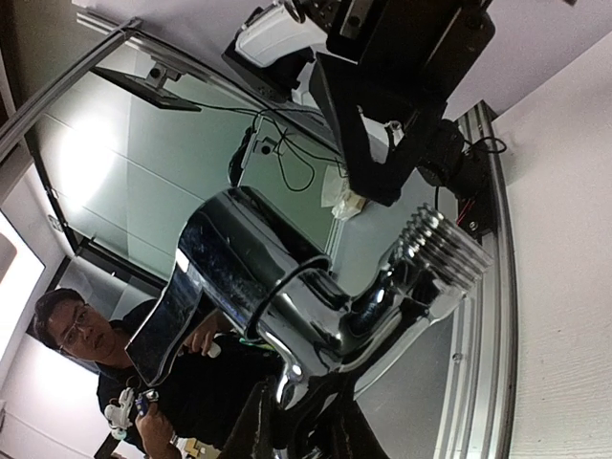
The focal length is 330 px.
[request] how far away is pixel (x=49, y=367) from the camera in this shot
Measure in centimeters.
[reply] 327.2 centimeters.
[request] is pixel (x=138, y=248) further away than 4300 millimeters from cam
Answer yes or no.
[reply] No.
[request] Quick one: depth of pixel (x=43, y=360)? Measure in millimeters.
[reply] 3277 millimeters.
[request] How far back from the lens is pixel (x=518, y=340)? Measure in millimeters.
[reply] 312 millimeters.
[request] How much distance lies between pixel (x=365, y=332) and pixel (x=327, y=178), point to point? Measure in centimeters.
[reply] 86.5 centimeters.
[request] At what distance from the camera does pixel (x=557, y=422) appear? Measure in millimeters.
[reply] 217 millimeters.
